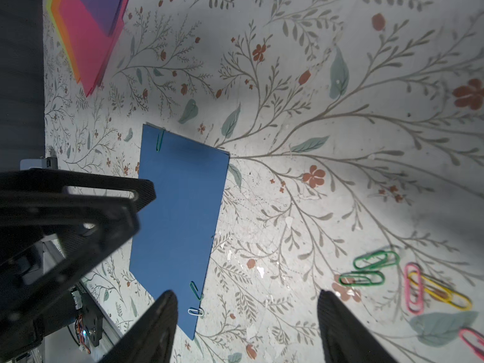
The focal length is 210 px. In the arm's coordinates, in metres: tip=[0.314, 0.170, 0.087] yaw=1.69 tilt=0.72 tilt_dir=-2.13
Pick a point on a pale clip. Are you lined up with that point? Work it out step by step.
Pale clip: at (195, 312)
Going straight down, the gripper lands at: (309, 251)
Gap right in the picture ~ -0.131 m
Gap up in the picture ~ -0.093 m
Picture right, in the arm's axes = (cos(yaw), sin(yaw)) = (cos(1.69), sin(1.69)) = (-0.119, 0.993)
Picture up, in the arm's axes = (-sin(yaw), cos(yaw)) = (-0.993, -0.119)
Move = gap right * picture right + gap up * picture up = -0.131 * (-0.119, 0.993) + (-0.093) * (-0.993, -0.119) = (0.108, -0.119) m
New position = tip + move = (0.314, 0.170) + (0.108, -0.119) = (0.422, 0.051) m
Length of the move = sqrt(0.108**2 + (-0.119)**2) = 0.161 m
Lined up (within 0.02 m)? 0.161 >= 0.02, so no
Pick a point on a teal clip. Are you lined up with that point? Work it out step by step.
Teal clip: at (195, 290)
Going straight down, the gripper lands at: (309, 251)
Gap right in the picture ~ -0.130 m
Gap up in the picture ~ -0.068 m
Picture right, in the arm's axes = (cos(yaw), sin(yaw)) = (cos(1.69), sin(1.69)) = (-0.119, 0.993)
Picture up, in the arm's axes = (-sin(yaw), cos(yaw)) = (-0.993, -0.119)
Move = gap right * picture right + gap up * picture up = -0.130 * (-0.119, 0.993) + (-0.068) * (-0.993, -0.119) = (0.083, -0.121) m
New position = tip + move = (0.314, 0.170) + (0.083, -0.121) = (0.397, 0.049) m
Length of the move = sqrt(0.083**2 + (-0.121)**2) = 0.147 m
Lined up (within 0.02 m)? 0.147 >= 0.02, so no
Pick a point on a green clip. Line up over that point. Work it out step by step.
Green clip: at (159, 141)
Going straight down, the gripper lands at: (309, 251)
Gap right in the picture ~ -0.189 m
Gap up in the picture ~ 0.091 m
Picture right, in the arm's axes = (cos(yaw), sin(yaw)) = (cos(1.69), sin(1.69)) = (-0.119, 0.993)
Picture up, in the arm's axes = (-sin(yaw), cos(yaw)) = (-0.993, -0.119)
Move = gap right * picture right + gap up * picture up = -0.189 * (-0.119, 0.993) + 0.091 * (-0.993, -0.119) = (-0.068, -0.199) m
New position = tip + move = (0.314, 0.170) + (-0.068, -0.199) = (0.246, -0.029) m
Length of the move = sqrt((-0.068)**2 + (-0.199)**2) = 0.210 m
Already lined up (within 0.02 m)? 0.210 >= 0.02, so no
